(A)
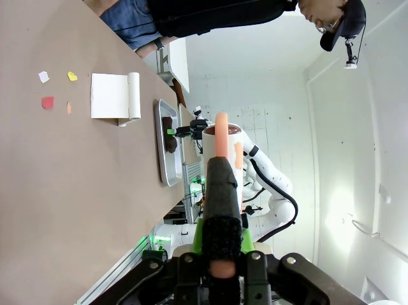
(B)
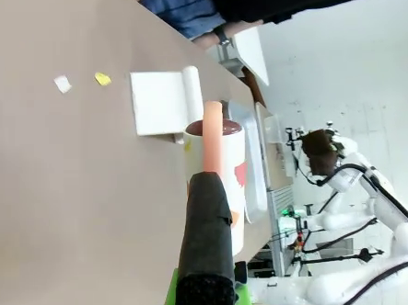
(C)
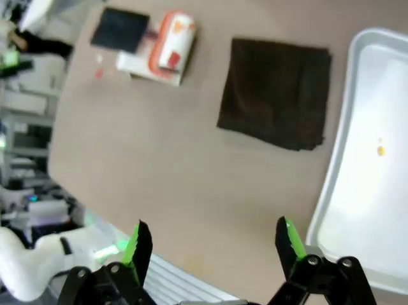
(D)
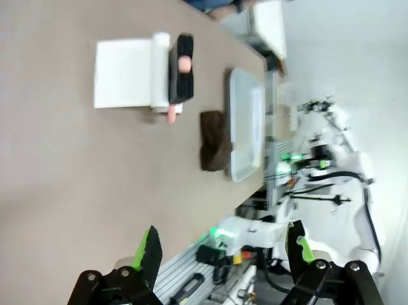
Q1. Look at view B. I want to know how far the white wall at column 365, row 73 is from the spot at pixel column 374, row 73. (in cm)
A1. 10.4

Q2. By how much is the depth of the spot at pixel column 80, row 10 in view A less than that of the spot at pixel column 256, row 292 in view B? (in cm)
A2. 70.0

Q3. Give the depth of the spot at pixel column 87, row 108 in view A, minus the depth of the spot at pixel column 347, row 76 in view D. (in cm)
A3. -252.2

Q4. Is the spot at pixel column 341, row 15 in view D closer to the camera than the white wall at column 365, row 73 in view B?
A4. yes

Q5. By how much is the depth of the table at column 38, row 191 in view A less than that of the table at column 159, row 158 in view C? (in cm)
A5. 14.8

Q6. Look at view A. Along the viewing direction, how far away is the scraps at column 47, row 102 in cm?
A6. 31.3

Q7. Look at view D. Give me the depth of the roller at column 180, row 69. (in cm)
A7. 26.4

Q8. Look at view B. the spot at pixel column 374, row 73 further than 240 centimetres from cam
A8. yes

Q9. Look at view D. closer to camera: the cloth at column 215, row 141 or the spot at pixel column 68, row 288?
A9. spot at pixel column 68, row 288

